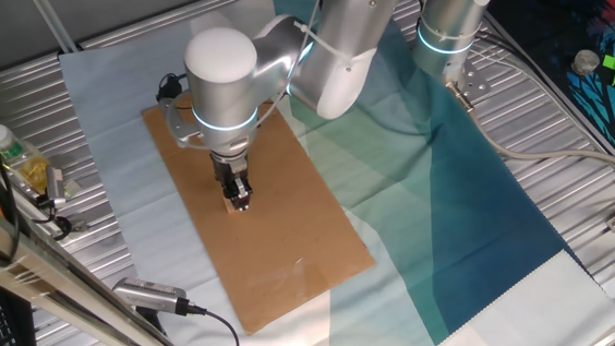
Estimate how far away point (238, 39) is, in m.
0.65
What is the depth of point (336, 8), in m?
0.66
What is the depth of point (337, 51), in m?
0.68
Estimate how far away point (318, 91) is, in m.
0.71
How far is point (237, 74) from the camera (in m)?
0.66
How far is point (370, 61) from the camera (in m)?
0.72
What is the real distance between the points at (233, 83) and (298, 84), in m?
0.10
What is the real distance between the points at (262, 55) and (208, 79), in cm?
8.1
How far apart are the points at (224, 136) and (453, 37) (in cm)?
55.3
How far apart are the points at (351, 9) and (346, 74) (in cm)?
9.0
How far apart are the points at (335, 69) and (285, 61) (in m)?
0.07
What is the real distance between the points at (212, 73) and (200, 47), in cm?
3.6
